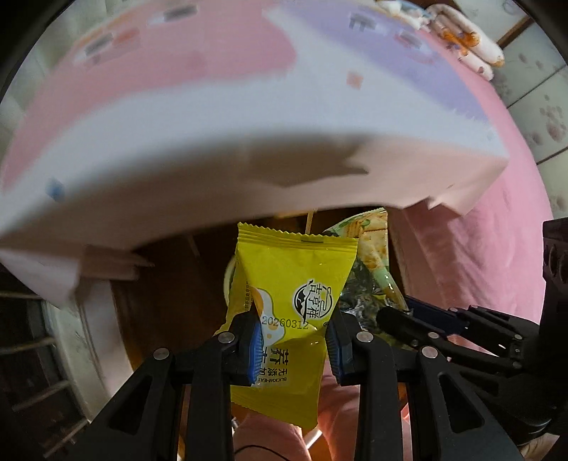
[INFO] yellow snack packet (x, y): <289, 301>
